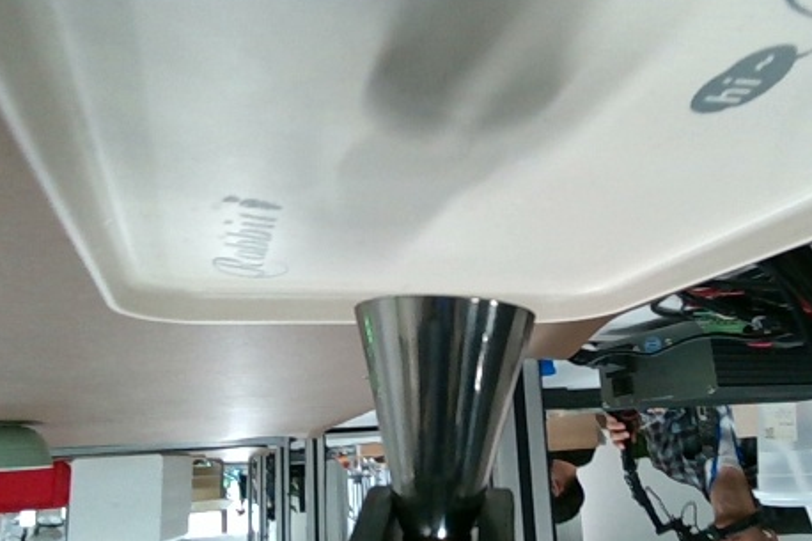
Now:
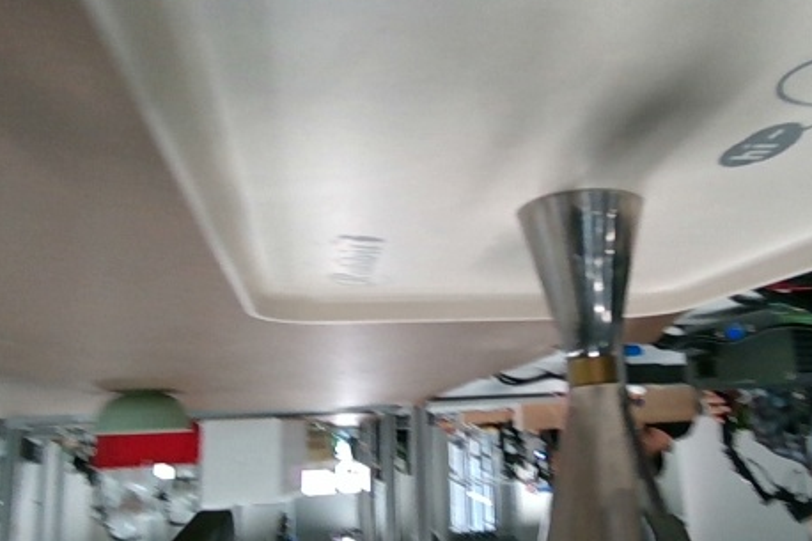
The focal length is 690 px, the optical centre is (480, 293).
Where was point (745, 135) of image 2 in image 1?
[730, 63]
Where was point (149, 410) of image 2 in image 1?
[1, 444]
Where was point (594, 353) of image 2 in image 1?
moved
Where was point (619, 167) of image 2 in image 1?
[575, 104]
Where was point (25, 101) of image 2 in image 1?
out of view
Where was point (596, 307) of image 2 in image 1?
moved
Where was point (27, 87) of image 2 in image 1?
out of view
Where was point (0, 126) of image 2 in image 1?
out of view
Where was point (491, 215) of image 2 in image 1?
[414, 173]
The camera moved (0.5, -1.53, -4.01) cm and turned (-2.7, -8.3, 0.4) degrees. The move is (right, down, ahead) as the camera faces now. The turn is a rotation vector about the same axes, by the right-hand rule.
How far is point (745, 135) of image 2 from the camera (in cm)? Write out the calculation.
Same point in image 1: (730, 63)
Lens distortion: small
With the camera's turn undone = (730, 63) rotated by (2.7, 8.3, -0.4) degrees = (854, 7)
Shift in y = 7 - 135 = -128 px
Pixels from centre = 7 - 293 = -286 px
Depth = (focal length × move down - pixels from centre × move ahead) / shift = (690 × (-1.53) - (-286) × (-4.01)) / (-128) = (-1055.7 - 1146.86) / (-128) = -2202.56 / (-128) = 17.2 cm
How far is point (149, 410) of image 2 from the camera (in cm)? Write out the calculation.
Same point in image 1: (1, 444)
Lens distortion: small
With the camera's turn undone = (1, 444) rotated by (2.7, 8.3, -0.4) degrees = (141, 402)
Shift in x = 141 - 149 = -8 px, too small to triangulate
Depth ≈ 97.4 cm
